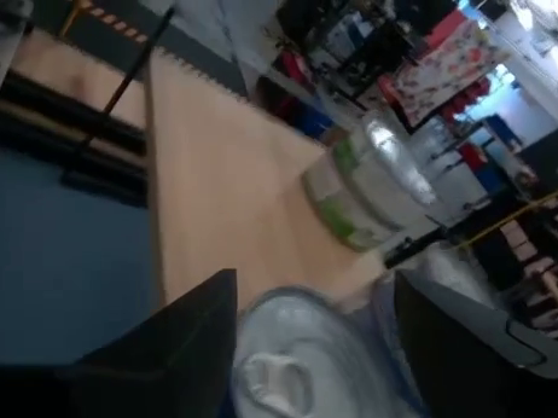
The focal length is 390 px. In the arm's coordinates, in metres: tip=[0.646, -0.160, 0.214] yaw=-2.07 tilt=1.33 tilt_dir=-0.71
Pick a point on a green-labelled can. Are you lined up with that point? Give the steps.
Green-labelled can: at (365, 181)
Going straight down, the gripper lands: below the picture
Error right in the picture ≈ 0.075 m
Error up in the picture ≈ 0.148 m
Picture right, in the arm's axes = (cos(yaw), sin(yaw)) = (cos(-2.07), sin(-2.07)) = (-0.479, -0.878)
Picture up, in the arm's axes = (-sin(yaw), cos(yaw)) = (0.878, -0.479)
Move = error right · picture right + error up · picture up = 0.075 · (-0.479, -0.878) + 0.148 · (0.878, -0.479) = (0.094, -0.137) m
Target = tip + move = (0.646, -0.160) + (0.094, -0.137) = (0.740, -0.297) m
Distance to move = √(0.094² + (-0.137)²) = 0.166 m
Lined up (within 0.02 m)? 0.166 ≥ 0.02, so no
